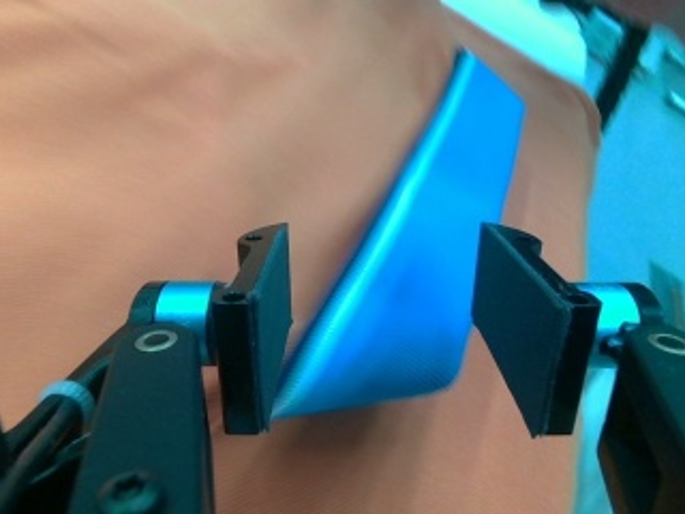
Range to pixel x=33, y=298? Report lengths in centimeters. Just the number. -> 11.6
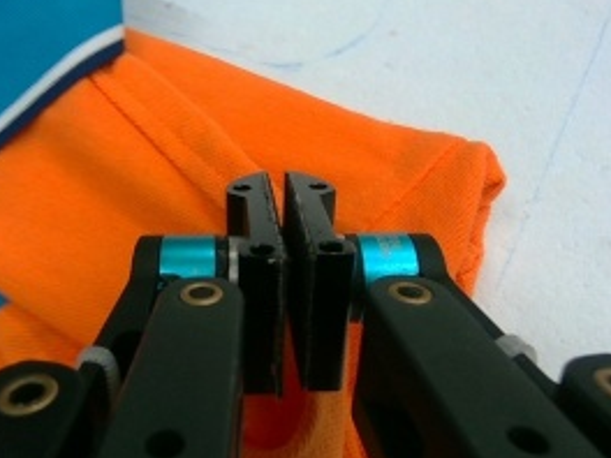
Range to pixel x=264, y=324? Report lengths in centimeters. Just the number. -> 9.0
